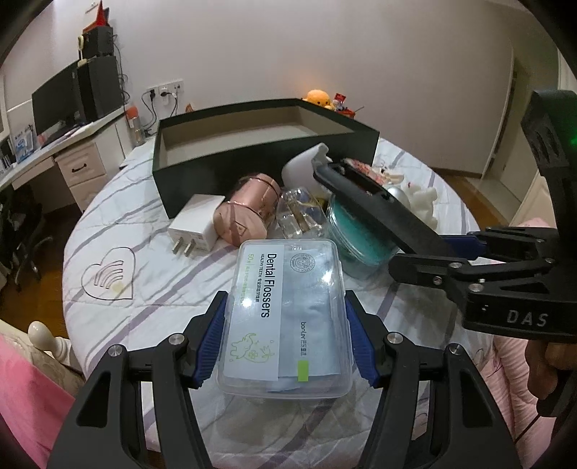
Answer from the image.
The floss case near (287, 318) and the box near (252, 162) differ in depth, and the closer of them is the floss case.
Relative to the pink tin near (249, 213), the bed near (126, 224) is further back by 3.6 cm.
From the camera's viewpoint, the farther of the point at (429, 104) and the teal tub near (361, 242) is the point at (429, 104).
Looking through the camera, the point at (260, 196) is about 17.1 cm away.
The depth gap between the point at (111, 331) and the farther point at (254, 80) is 101.7 cm.
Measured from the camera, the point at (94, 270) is 15.1 cm away.
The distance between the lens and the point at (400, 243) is 13.2 cm.
